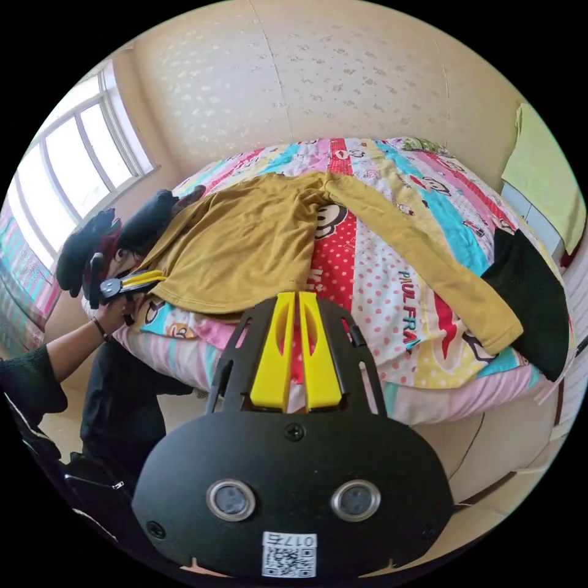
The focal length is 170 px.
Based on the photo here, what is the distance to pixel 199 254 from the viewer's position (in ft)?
1.469

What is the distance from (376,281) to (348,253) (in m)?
0.091

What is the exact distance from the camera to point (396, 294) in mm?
267

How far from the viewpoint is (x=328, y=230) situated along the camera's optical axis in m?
0.413

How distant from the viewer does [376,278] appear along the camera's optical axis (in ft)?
0.976

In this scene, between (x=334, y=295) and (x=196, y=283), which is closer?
(x=334, y=295)

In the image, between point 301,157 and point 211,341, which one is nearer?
point 211,341

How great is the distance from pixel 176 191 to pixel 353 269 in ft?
5.555

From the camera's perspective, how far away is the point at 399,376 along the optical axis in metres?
0.202

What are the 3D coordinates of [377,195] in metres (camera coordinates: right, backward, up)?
(0.268, -0.443, 0.323)

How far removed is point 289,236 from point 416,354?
0.344 m

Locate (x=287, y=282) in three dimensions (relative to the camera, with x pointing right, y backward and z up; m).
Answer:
(-0.010, -0.313, 0.029)

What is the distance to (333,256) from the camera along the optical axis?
1.153 ft

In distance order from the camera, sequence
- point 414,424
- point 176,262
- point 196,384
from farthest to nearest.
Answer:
point 176,262 > point 196,384 > point 414,424

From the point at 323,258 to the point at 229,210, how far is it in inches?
18.13

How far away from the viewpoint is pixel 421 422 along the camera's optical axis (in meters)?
0.178

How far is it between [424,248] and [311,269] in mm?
242

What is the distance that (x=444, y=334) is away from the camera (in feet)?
0.678

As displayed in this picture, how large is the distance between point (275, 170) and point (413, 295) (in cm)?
96.4

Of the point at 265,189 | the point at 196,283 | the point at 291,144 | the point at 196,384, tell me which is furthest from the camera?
the point at 291,144

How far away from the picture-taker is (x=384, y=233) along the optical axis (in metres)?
0.342

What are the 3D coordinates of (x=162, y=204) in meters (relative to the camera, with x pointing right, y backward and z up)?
(-0.550, -0.526, 0.394)

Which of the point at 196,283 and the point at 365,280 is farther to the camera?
the point at 196,283
